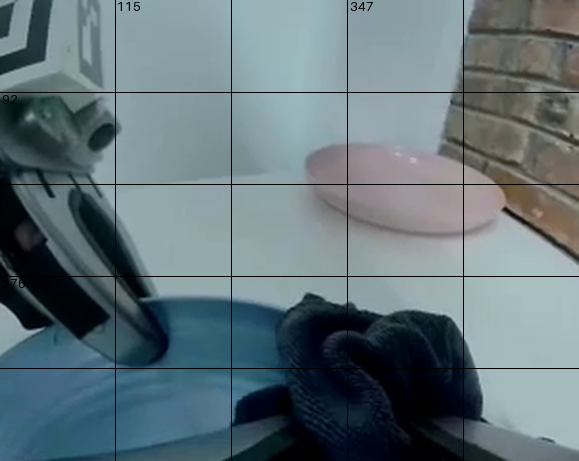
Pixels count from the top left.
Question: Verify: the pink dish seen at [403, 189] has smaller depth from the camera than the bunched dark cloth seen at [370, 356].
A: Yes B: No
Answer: B

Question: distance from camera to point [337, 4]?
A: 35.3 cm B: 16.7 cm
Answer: A

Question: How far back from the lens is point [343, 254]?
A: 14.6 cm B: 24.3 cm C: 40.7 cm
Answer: B

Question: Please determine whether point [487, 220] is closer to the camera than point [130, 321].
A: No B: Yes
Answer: A

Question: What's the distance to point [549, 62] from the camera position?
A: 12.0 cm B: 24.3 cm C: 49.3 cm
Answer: B

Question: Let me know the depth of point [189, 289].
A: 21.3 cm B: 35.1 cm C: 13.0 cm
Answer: A

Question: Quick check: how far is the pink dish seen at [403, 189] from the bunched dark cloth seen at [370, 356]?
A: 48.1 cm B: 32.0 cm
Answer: B

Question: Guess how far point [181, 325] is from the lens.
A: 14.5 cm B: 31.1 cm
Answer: A

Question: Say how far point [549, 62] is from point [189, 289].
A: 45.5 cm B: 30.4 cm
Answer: A

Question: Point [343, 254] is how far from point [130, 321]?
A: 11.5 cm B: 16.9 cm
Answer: B

